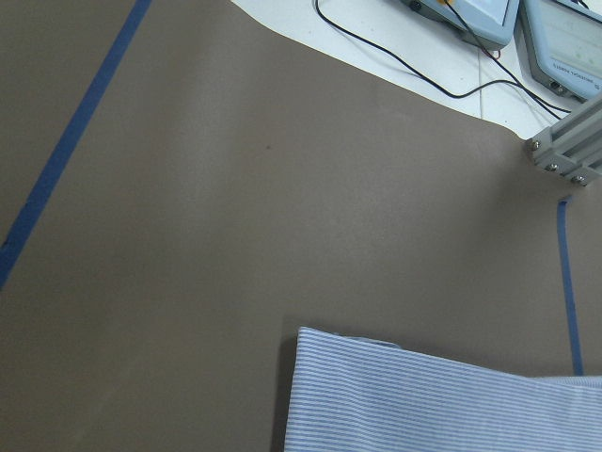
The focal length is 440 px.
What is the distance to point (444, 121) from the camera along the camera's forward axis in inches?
15.81

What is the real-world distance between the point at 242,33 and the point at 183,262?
0.203 metres

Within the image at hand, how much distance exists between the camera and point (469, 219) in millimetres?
363

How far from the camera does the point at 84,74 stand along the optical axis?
290 millimetres

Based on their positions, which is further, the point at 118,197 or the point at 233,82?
the point at 233,82

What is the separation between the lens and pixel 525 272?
36.0 cm

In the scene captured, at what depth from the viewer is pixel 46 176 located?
25.5 cm

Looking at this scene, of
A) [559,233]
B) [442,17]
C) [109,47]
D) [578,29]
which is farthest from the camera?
[578,29]

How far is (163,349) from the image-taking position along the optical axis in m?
0.239

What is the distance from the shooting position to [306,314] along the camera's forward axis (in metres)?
0.278

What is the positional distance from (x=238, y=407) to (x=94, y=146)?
0.589 feet

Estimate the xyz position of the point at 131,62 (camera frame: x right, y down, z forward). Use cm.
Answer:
(-12.0, -11.6, 30.7)

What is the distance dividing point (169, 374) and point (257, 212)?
115 mm

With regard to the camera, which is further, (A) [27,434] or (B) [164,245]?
(B) [164,245]

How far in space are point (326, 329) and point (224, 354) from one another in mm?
67

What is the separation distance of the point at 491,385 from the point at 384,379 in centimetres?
8.4

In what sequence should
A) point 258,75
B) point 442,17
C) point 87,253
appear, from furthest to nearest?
point 442,17
point 258,75
point 87,253

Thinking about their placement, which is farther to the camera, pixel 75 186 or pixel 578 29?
pixel 578 29

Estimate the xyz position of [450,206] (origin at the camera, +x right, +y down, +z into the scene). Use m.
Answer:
(0.123, -0.018, 0.361)

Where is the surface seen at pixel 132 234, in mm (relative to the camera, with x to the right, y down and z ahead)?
(-100, 4, 259)

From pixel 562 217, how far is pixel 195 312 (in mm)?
344

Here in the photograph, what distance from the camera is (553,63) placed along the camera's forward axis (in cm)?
66.6

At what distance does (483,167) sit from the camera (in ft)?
1.294
